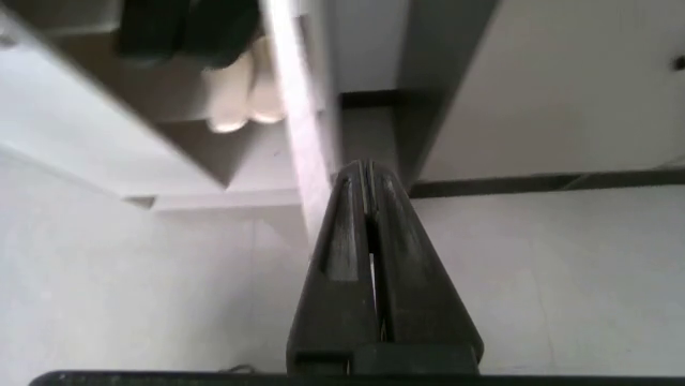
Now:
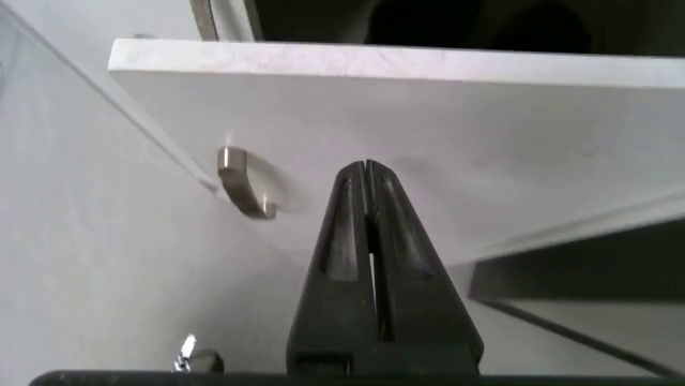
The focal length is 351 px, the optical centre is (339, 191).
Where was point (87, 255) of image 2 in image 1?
[58, 306]
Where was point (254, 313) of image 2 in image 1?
[222, 293]
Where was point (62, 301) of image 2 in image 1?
[52, 355]
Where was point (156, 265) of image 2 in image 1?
[123, 289]
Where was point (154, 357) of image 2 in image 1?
[151, 368]
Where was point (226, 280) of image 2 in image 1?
[187, 275]
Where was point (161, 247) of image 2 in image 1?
[120, 271]
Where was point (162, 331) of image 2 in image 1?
[149, 343]
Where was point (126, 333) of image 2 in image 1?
[119, 358]
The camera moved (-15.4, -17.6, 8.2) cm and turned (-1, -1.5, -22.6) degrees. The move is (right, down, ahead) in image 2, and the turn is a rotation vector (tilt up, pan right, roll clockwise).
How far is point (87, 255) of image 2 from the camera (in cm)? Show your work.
Same point in image 1: (58, 306)
Lens distortion: small
Corrected for the turn = (58, 306) rotated by (1, 1.5, 22.6) degrees = (53, 185)
Disparity in y = 185 − 255 = -70 px
Pixels from centre = 185 − 191 = -6 px
Depth = (focal length × move down − pixels from centre × move ahead) ÷ disparity = (351 × (-17.6) − (-6) × 8.2) ÷ (-70) = (-6177.6 − (-49.2)) ÷ (-70) = -6128.4 ÷ (-70) = 87.5 cm
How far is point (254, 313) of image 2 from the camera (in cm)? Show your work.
Same point in image 1: (222, 293)
Lens distortion: small
Corrected for the turn = (222, 293) rotated by (1, 1.5, 22.6) degrees = (204, 235)
Disparity in y = 235 − 313 = -78 px
Pixels from centre = 235 − 191 = 44 px
Depth = (focal length × move down − pixels from centre × move ahead) ÷ disparity = (351 × (-17.6) − 44 × 8.2) ÷ (-78) = (-6177.6 − 360.8) ÷ (-78) = -6538.4 ÷ (-78) = 83.8 cm
